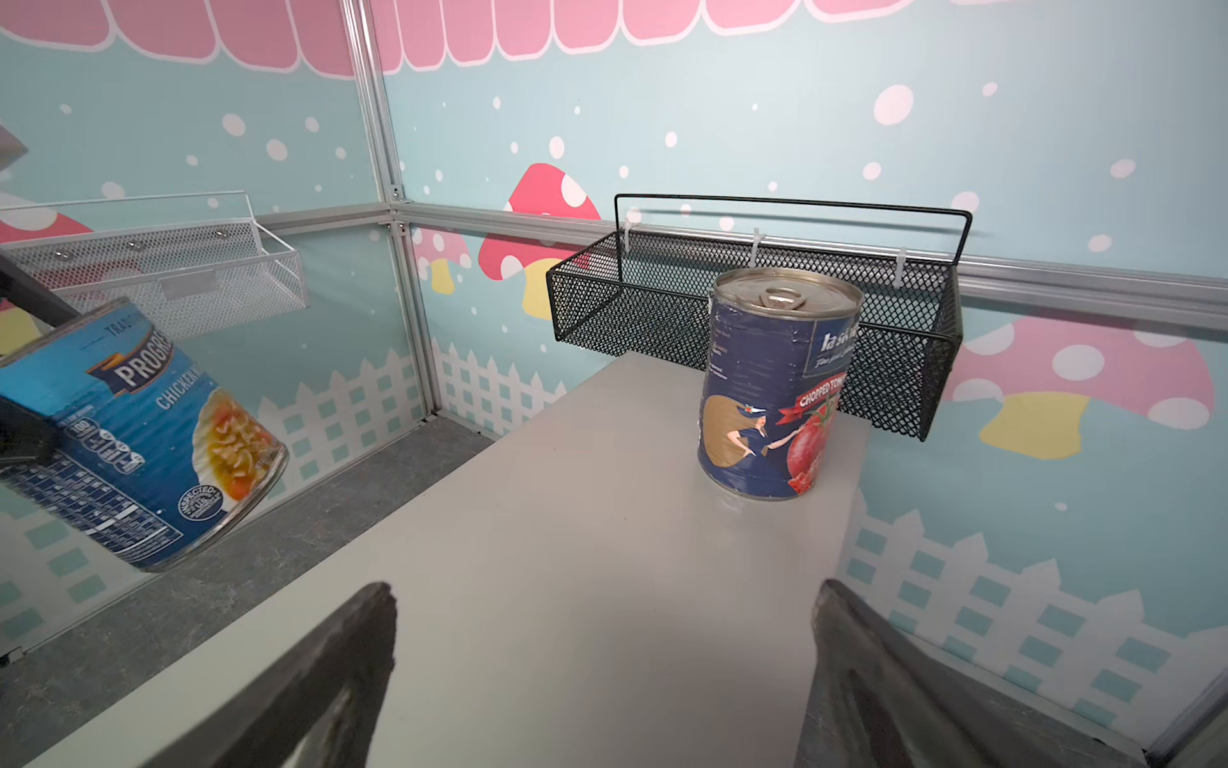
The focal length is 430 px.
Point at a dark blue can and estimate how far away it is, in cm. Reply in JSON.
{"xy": [782, 313], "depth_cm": 20.0}
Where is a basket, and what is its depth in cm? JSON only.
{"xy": [611, 283], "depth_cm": 42.2}
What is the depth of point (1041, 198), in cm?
36.9
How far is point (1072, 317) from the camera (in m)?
0.381
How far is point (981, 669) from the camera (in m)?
0.523
